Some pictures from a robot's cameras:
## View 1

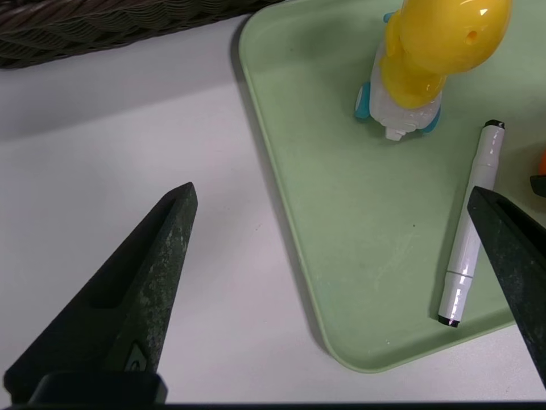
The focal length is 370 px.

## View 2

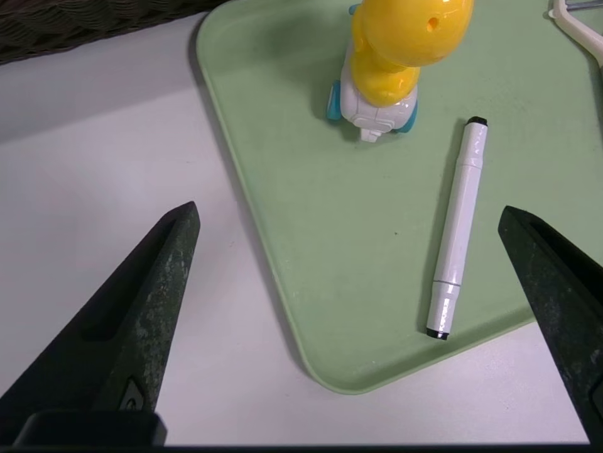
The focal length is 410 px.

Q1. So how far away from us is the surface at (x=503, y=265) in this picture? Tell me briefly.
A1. That's 28.0 centimetres.

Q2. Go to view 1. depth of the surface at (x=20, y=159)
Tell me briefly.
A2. Looks like 27.1 centimetres.

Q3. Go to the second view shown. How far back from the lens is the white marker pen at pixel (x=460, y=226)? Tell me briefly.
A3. About 26.5 centimetres.

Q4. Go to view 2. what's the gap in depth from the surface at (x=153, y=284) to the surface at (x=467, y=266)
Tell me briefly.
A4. Close to 18.9 centimetres.

